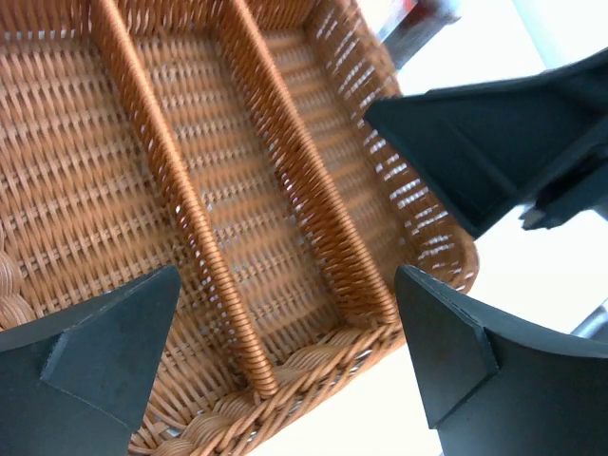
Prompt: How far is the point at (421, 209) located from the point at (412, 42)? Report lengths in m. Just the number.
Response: 0.17

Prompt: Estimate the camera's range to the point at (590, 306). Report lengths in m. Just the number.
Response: 0.43

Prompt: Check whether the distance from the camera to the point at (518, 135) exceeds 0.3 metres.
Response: nope

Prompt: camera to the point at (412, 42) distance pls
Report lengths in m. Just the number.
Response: 0.35

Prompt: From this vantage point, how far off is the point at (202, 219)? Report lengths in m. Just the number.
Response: 0.20

